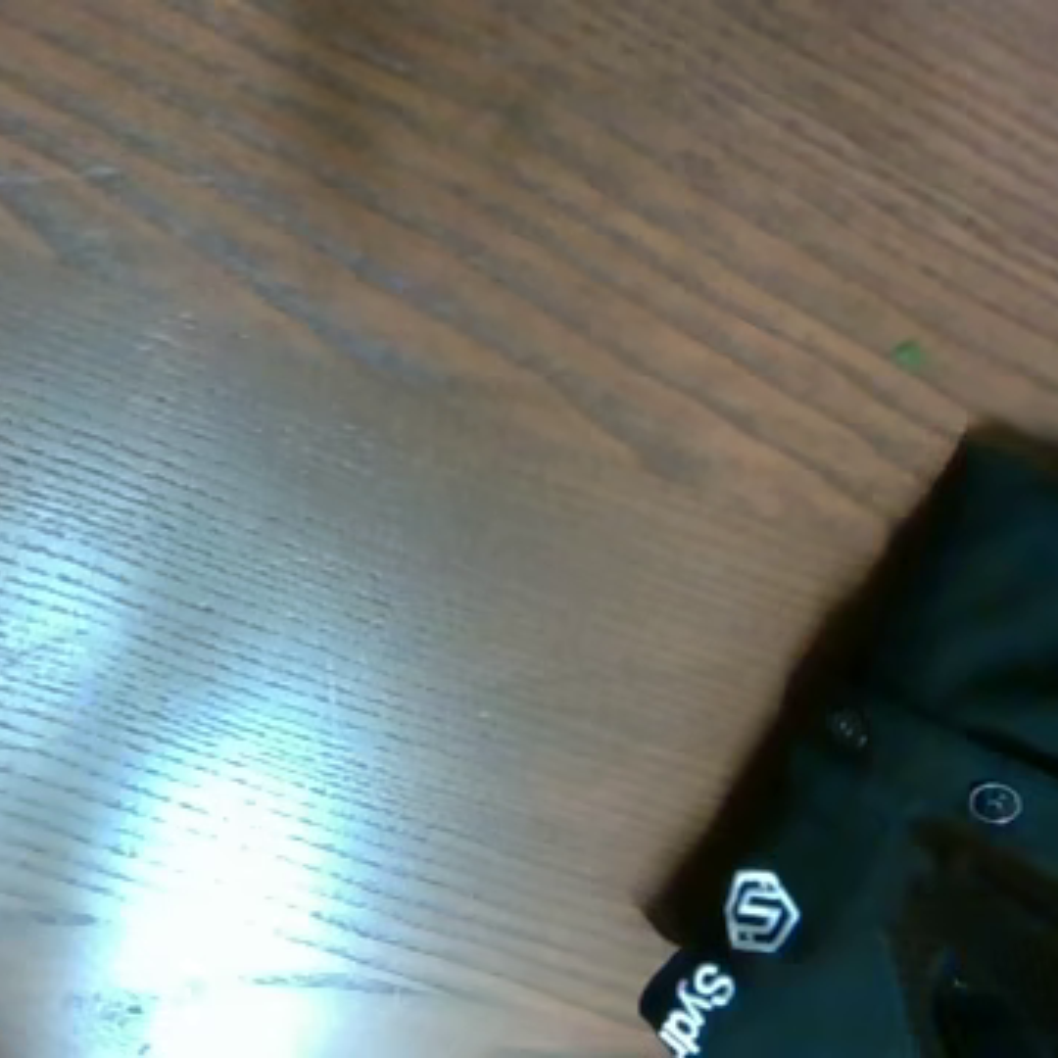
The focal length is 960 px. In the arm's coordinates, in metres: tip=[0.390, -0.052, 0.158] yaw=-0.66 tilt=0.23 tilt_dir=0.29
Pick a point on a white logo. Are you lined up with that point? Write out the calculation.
White logo: pixel (759, 912)
Where the gripper would land: (320, 488)
Offset right in the picture: about 0.122 m
Offset up in the picture: about -0.119 m
Picture right, in the arm's axes = (cos(yaw), sin(yaw)) = (cos(-0.66), sin(-0.66)) = (0.790, -0.613)
Picture up, in the arm's axes = (-sin(yaw), cos(yaw)) = (0.613, 0.790)
Move = offset right * picture right + offset up * picture up = 0.122 * (0.790, -0.613) + (-0.119) * (0.613, 0.790) = (0.023, -0.169) m
New position = tip + move = (0.390, -0.052) + (0.023, -0.169) = (0.413, -0.221) m
Length of the move = sqrt(0.023^2 + (-0.169)^2) = 0.171 m
Lined up (within 0.02 m)? 0.171 >= 0.02, so no
